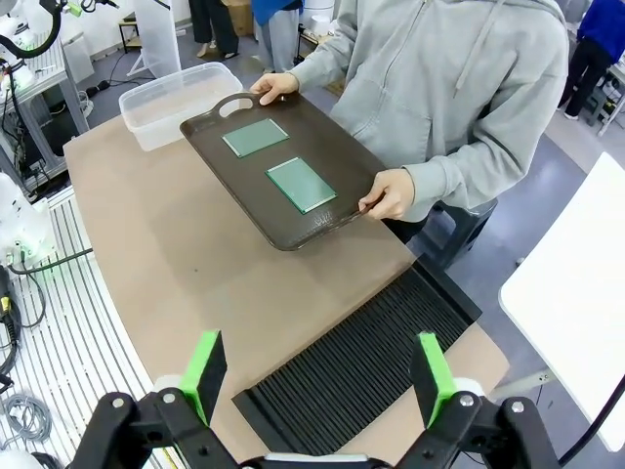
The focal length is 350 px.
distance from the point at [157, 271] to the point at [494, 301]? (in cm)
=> 163.0
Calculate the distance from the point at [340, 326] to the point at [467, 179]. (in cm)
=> 36.3
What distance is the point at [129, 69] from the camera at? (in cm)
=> 237.8
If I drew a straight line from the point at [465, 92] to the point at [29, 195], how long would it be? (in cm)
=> 232.9
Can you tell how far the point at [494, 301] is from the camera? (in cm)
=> 165.3
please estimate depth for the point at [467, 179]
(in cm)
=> 60.1
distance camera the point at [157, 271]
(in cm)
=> 67.7
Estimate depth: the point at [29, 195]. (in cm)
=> 166.9
